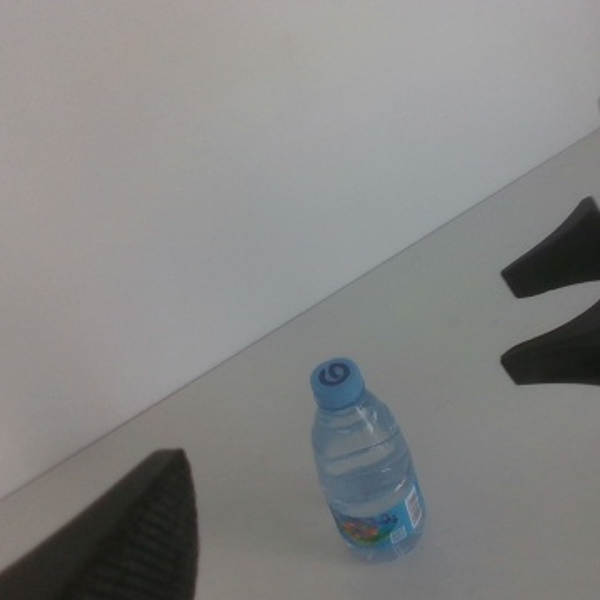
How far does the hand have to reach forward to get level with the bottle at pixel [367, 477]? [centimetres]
30.3 centimeters

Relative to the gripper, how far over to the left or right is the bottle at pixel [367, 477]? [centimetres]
left: 1.7 centimeters

